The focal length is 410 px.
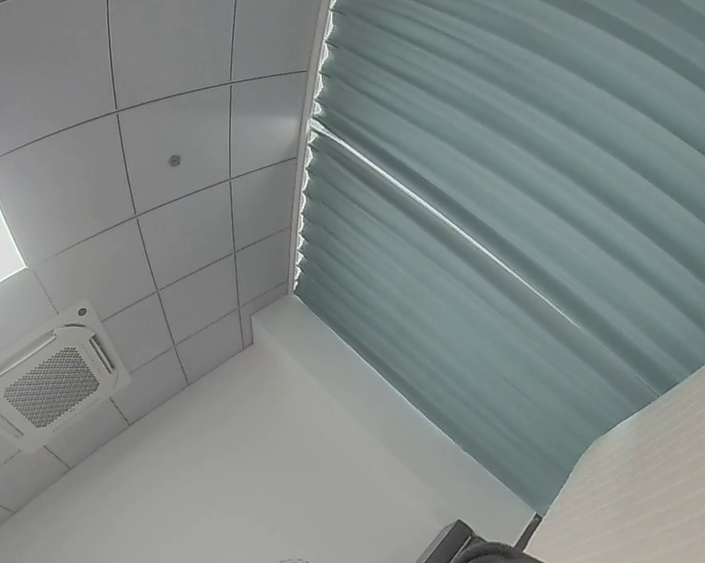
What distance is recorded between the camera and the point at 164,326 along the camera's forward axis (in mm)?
2886

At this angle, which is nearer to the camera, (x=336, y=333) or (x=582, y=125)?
(x=582, y=125)

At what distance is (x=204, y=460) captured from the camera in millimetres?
3049

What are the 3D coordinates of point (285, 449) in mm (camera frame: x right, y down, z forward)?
(-572, 1318, 3147)

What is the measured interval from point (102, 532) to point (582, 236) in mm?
3735

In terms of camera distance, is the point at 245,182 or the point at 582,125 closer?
the point at 582,125

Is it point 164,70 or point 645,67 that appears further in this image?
point 164,70

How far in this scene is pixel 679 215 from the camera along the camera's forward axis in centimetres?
129.1

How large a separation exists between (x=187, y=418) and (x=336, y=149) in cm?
239.2

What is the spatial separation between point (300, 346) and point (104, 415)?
164.5 centimetres

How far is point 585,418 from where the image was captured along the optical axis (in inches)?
78.36

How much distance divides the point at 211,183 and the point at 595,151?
2058 mm

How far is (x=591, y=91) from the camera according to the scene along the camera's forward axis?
1395 millimetres

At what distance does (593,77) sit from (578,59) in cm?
9.4

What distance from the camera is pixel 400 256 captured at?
2.598 m

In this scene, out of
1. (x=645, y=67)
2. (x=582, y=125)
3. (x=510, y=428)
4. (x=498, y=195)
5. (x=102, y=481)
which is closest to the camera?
(x=645, y=67)

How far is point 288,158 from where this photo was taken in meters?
2.805

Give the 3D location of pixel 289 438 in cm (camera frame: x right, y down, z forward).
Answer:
(-54.1, 124.4, 320.0)

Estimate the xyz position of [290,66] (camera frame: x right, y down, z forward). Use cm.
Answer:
(-38.6, -123.3, 232.1)

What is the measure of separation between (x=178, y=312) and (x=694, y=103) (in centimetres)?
313.5

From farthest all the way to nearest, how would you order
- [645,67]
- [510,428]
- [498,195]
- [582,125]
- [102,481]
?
[102,481]
[510,428]
[498,195]
[582,125]
[645,67]

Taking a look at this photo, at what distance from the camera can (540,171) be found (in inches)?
66.78

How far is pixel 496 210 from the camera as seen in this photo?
6.391 feet
